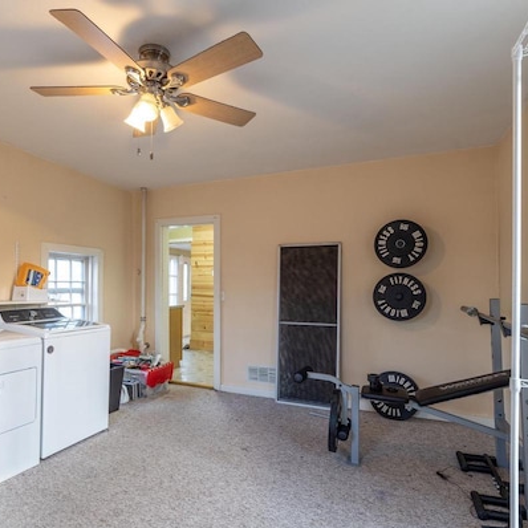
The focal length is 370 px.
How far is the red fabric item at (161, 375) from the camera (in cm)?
427.0
